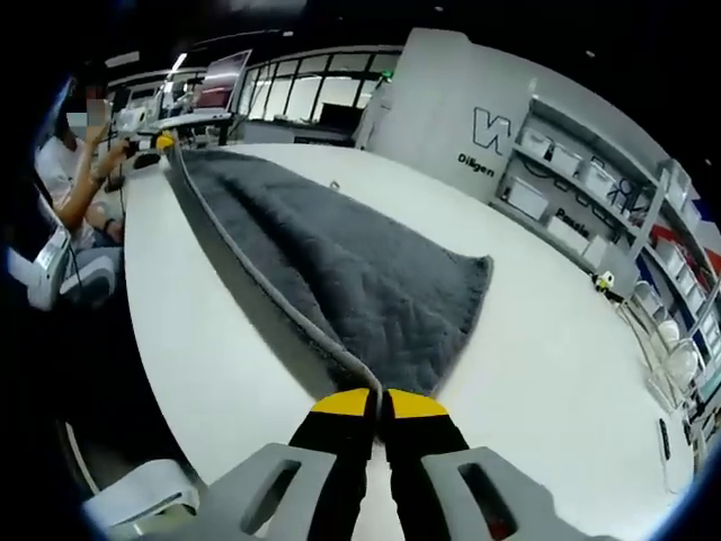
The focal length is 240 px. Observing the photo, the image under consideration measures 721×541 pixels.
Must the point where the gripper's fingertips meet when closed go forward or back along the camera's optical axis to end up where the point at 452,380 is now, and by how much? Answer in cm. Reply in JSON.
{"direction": "forward", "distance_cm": 4.7}

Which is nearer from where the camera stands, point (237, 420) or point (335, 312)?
point (237, 420)

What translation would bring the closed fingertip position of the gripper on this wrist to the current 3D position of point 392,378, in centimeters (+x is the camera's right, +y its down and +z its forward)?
(0.2, 1.5, 3.4)

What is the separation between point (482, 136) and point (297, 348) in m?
2.860

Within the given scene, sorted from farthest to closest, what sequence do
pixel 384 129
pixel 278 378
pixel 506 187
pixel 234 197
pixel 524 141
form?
pixel 384 129 > pixel 506 187 > pixel 524 141 > pixel 234 197 > pixel 278 378

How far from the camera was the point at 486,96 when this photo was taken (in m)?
1.853

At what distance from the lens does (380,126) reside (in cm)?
254.4

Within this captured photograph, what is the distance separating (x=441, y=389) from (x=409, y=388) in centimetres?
2.9

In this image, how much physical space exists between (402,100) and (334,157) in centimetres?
232.3

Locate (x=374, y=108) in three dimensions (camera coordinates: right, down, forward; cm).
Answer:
(1.1, -201.6, 227.2)

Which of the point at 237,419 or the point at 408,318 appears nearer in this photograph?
the point at 237,419

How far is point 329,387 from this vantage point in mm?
143

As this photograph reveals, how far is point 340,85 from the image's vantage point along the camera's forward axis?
3.249 m

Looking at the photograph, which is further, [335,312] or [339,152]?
[339,152]

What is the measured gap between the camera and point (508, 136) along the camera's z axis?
1.947 meters

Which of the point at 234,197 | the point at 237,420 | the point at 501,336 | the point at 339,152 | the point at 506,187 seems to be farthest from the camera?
the point at 506,187

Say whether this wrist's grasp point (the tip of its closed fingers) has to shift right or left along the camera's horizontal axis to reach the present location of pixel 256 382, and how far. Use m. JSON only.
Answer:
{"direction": "left", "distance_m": 0.086}

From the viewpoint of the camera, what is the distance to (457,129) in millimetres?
2209

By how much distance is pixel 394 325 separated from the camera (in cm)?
20.1

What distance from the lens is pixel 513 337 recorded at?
0.242 m

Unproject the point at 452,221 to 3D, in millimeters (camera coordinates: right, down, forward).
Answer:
(186, -139, 530)

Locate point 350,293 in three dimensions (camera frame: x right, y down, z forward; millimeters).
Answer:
(-19, 11, 201)

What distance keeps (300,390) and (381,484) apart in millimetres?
78

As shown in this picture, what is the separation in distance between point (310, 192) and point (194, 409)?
38.8 cm

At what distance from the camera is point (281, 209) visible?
0.264m

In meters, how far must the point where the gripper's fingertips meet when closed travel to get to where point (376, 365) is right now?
0.041

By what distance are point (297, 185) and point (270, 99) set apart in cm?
616.5
